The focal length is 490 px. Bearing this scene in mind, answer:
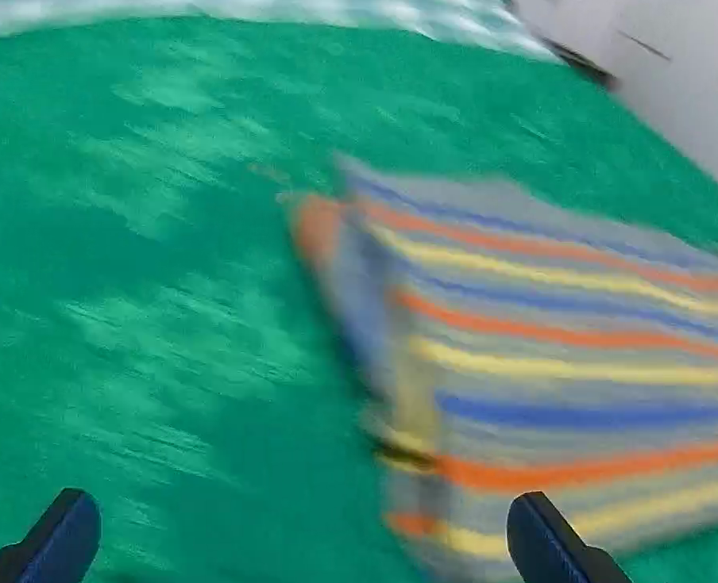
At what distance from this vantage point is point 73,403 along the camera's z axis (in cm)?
16.7

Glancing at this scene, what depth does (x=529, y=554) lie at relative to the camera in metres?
0.089

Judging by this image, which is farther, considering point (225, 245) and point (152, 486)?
point (225, 245)

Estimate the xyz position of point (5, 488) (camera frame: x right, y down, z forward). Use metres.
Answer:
(-0.126, 0.068, 0.132)

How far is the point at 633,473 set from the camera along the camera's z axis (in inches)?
7.76

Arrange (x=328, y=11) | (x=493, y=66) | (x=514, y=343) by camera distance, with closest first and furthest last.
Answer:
(x=514, y=343) → (x=493, y=66) → (x=328, y=11)

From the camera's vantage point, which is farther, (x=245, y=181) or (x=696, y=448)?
(x=245, y=181)

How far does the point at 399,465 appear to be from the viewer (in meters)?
0.181

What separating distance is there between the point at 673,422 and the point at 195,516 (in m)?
0.251

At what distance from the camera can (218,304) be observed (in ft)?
0.737

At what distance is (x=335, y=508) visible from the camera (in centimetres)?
16.2

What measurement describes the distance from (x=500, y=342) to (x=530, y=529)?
15.6 centimetres

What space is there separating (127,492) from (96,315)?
3.64 inches

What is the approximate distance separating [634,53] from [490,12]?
2.980 ft

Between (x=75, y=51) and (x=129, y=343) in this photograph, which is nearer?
(x=129, y=343)

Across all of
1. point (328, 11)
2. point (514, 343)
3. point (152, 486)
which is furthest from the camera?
point (328, 11)

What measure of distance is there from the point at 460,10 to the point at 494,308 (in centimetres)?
116.9

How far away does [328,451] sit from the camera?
179mm

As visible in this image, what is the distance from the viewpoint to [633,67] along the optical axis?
1639 millimetres

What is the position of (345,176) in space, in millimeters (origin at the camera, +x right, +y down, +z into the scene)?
(-8, -80, 335)

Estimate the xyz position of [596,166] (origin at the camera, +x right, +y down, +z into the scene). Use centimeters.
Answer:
(27.7, -15.0, 51.1)

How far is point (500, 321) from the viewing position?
0.826ft

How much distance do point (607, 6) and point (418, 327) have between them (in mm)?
2182
